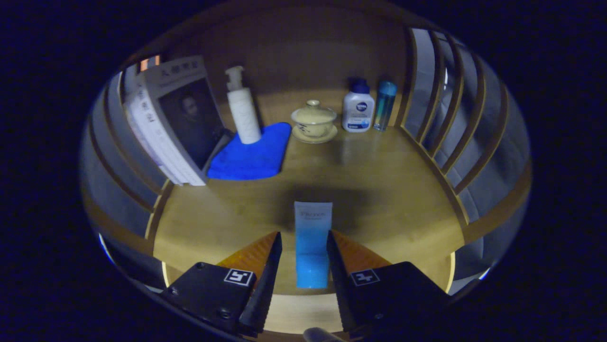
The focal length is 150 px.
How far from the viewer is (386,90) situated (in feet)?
0.723

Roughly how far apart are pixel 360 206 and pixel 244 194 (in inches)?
6.34

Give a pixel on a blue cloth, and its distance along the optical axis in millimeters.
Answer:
(253, 155), 246 millimeters

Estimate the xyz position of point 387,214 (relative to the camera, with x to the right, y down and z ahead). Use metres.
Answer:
(0.102, 0.060, 0.169)

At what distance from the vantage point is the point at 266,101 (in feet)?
0.852

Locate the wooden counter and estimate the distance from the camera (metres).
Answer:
(380,190), 0.196 metres

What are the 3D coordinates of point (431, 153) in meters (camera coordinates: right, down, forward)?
(0.231, -0.042, 0.211)

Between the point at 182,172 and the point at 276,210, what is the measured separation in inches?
7.21

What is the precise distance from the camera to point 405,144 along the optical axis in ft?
0.879

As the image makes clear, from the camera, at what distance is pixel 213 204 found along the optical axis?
0.643 ft

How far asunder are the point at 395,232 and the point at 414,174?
0.408 ft

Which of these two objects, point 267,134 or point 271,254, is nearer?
point 271,254

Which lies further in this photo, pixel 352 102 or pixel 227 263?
pixel 352 102

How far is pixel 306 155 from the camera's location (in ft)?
0.854

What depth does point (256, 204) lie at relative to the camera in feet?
0.639

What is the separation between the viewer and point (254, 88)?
23.2 centimetres

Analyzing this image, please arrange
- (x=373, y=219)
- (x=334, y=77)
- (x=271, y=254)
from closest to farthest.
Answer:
(x=271, y=254)
(x=373, y=219)
(x=334, y=77)

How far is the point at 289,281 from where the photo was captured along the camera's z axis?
0.120 m

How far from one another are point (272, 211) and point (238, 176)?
90 millimetres
